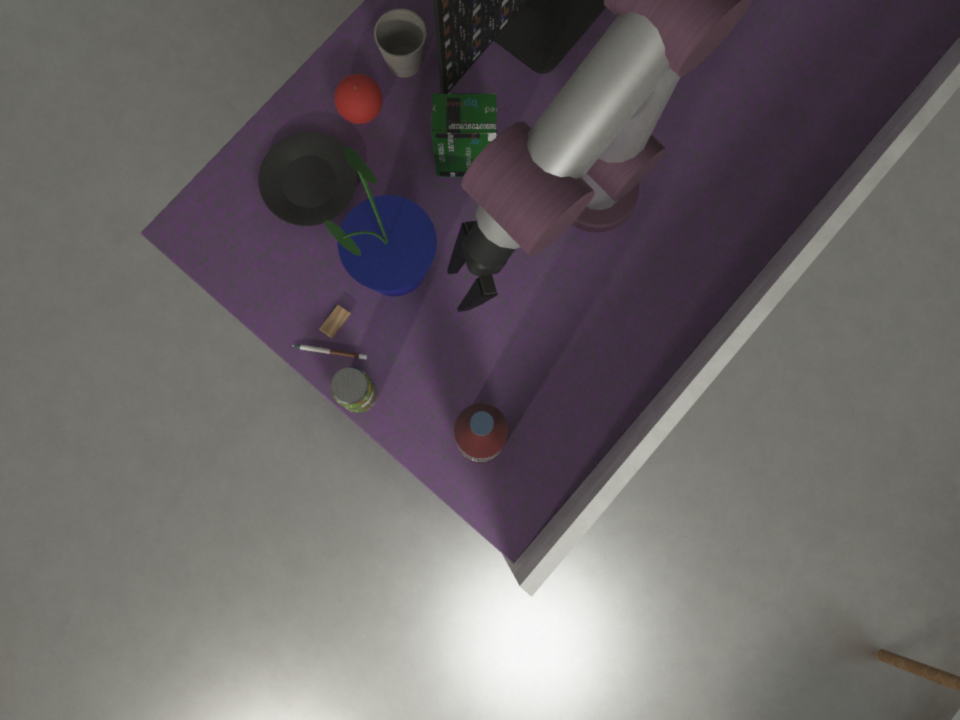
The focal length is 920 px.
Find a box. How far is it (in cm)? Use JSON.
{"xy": [461, 130], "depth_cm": 135.3}
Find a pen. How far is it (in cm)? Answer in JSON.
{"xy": [331, 351], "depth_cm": 147.7}
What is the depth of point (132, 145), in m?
2.34
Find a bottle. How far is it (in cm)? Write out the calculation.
Location: (480, 432)
Edges: (454, 433), (507, 433)
Span in the image = 507 - 454 = 53 px
Real span ~ 7.3 cm
Depth = focal length * real span / span in the image = 920 * 7.3 / 53 = 126.7 cm
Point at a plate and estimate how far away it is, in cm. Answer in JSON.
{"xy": [307, 179], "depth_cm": 152.6}
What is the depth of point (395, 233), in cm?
137.8
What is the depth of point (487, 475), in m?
1.46
